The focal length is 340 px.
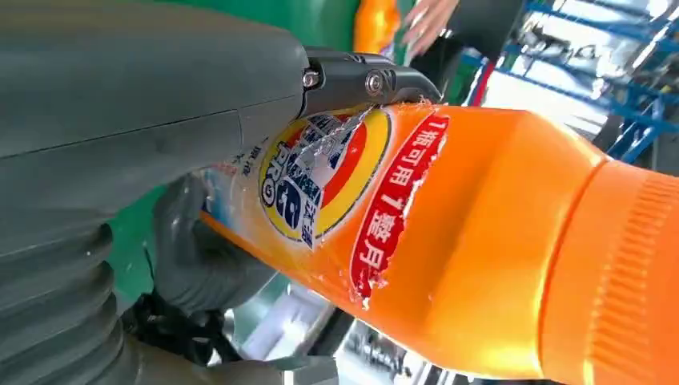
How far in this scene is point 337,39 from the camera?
54.7 centimetres

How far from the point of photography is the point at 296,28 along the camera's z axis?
0.45 metres

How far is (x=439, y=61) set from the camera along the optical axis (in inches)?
36.64

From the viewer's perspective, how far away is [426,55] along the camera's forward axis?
0.94 meters
